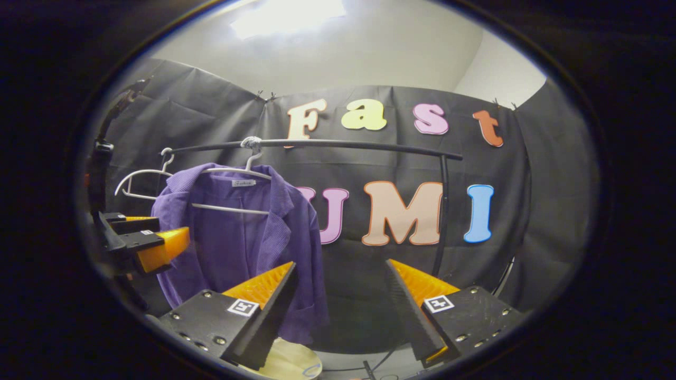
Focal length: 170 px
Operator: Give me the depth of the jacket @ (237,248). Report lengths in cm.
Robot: About 34 cm from the camera.
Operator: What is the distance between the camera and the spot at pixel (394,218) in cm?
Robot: It's 70 cm away.
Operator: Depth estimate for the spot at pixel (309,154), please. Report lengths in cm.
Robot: 87 cm.
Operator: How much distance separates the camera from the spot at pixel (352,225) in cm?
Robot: Maybe 76 cm.
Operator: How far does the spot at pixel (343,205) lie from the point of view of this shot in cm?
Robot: Looks like 78 cm.
